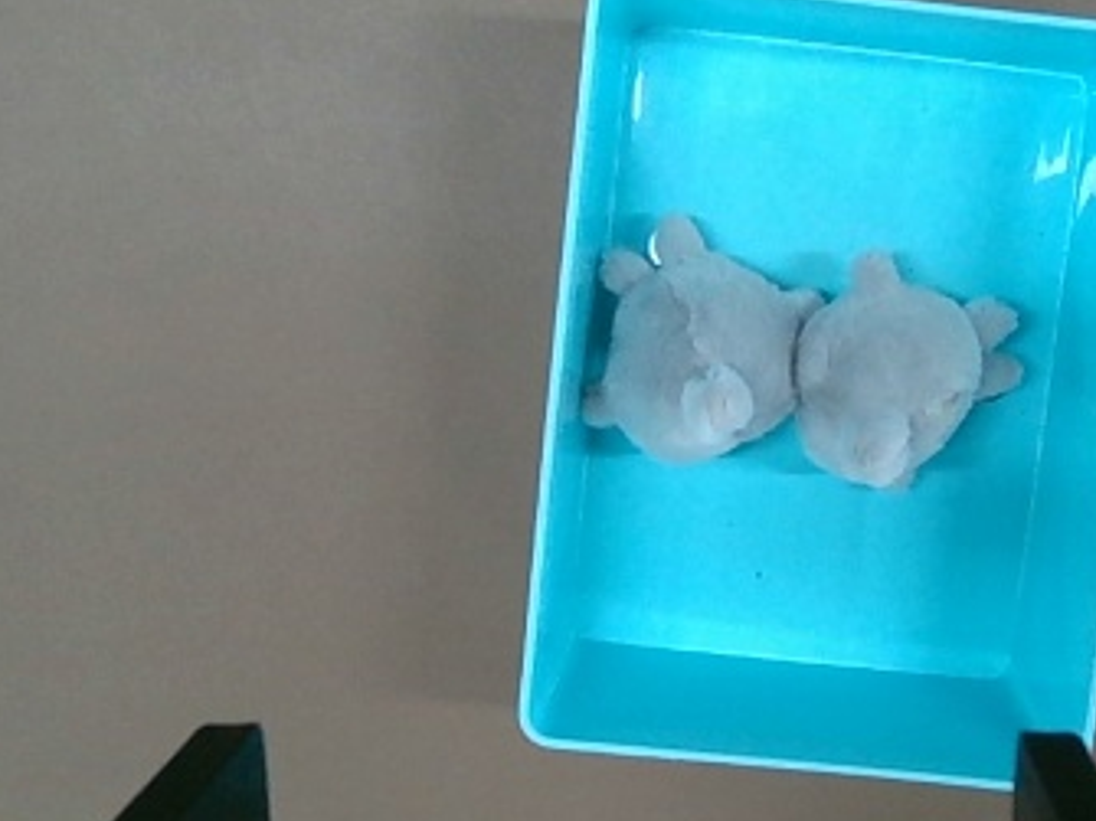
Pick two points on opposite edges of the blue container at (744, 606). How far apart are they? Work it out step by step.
Real size: about 32.3 cm
Edges: (807, 767), (895, 0)
Apparent size = sqrt((895 - 807)^2 + (767 - 0)^2) = 772 px
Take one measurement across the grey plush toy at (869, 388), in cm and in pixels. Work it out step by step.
Real size: about 9.3 cm
Edges: (808, 450), (956, 302)
Apparent size = sqrt((956 - 808)^2 + (450 - 302)^2) = 209 px
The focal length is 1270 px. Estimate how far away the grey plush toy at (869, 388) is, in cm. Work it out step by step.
Depth = focal length * real size / apparent size = 1270 * 9.3 / 209 = 56.5 cm
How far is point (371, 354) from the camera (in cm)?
60.7
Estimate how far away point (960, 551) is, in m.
0.627
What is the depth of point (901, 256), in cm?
61.0
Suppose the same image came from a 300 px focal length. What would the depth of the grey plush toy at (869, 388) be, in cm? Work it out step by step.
Depth = focal length * real size / apparent size = 300 * 9.3 / 209 = 13.3 cm
